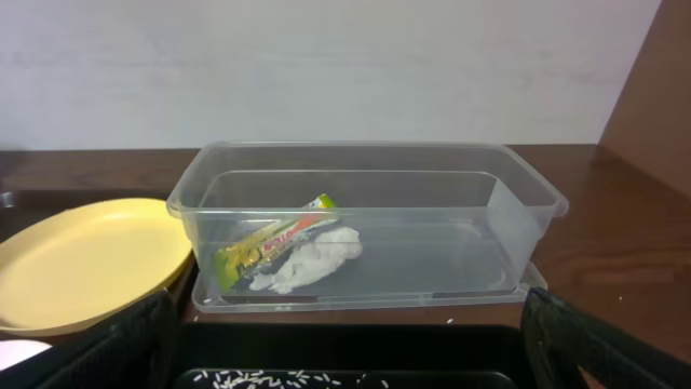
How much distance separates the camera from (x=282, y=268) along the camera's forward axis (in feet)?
0.971

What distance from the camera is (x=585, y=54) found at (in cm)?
57.8

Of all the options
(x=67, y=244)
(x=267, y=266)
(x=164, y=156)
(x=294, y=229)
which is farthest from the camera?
(x=164, y=156)

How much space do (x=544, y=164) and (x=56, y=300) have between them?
66.5cm

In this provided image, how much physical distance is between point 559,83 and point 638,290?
395 mm

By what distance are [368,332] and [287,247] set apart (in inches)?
3.57

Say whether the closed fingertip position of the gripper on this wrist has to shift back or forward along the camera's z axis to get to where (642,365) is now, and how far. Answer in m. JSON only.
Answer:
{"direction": "back", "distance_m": 0.039}

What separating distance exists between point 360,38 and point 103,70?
39.3cm

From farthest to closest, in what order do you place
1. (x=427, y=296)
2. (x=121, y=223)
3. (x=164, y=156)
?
(x=164, y=156) > (x=121, y=223) > (x=427, y=296)

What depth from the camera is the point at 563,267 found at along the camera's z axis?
36.5cm

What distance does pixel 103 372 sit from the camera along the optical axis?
69mm

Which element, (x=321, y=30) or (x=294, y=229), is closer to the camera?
(x=294, y=229)

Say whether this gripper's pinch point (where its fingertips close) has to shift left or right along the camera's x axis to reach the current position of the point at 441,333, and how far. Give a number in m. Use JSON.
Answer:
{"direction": "right", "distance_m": 0.069}

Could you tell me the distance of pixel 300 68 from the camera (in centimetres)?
55.0

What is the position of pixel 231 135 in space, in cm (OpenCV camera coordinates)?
(-18.9, -9.8, 59.6)

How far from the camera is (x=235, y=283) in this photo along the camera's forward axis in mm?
304

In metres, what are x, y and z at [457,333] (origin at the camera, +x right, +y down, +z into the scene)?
(0.081, 0.098, 0.245)

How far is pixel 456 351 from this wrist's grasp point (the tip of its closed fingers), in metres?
0.193

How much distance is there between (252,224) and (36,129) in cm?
53.6

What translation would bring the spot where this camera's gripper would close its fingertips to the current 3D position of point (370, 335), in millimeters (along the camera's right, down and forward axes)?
(20, 65, 151)

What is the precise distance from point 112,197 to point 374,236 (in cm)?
35.8

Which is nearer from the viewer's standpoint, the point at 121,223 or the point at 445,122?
the point at 121,223

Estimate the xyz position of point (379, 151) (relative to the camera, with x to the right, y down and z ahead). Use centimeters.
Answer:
(4.0, -4.4, 37.4)

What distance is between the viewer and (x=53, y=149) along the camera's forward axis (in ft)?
1.904

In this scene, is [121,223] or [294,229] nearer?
[294,229]

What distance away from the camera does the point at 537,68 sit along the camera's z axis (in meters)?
0.582

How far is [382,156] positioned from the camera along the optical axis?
37.6cm
